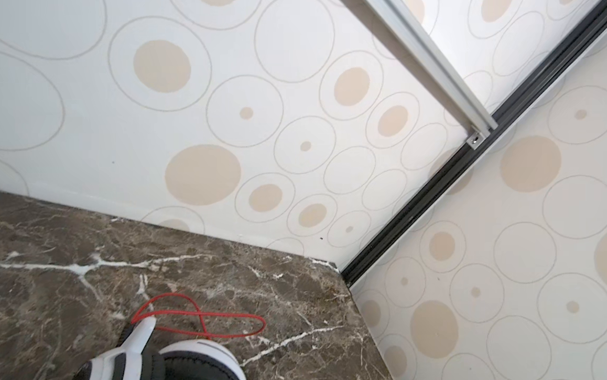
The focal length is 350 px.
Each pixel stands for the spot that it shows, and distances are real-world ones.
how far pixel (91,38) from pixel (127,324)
about 11.1 inches
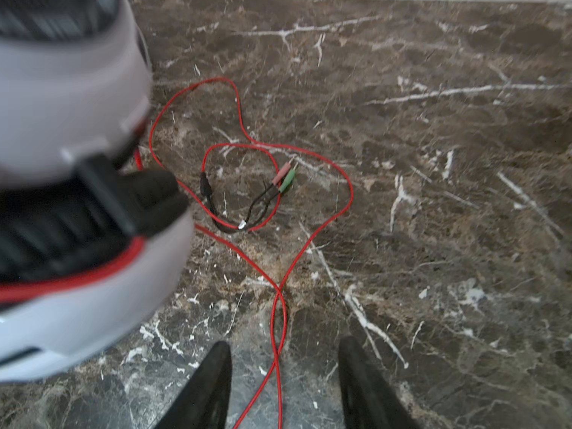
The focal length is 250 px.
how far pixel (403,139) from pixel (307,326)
about 9.7 inches
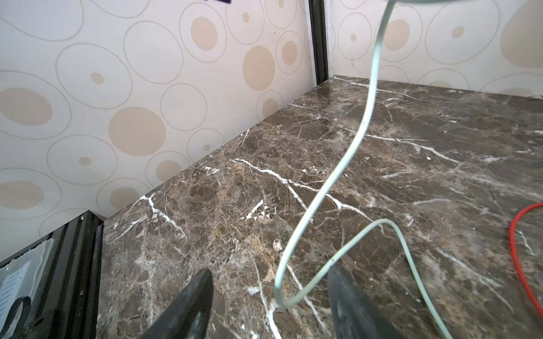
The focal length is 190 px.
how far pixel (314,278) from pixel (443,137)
about 11.9 inches
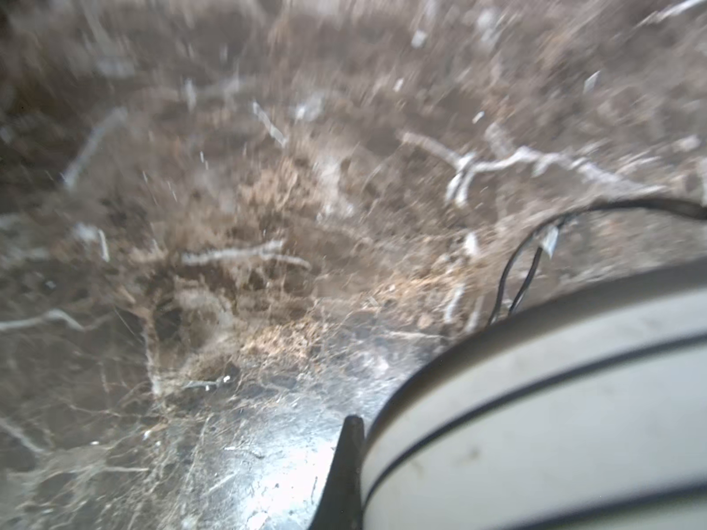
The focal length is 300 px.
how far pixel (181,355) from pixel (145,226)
about 2.4 inches
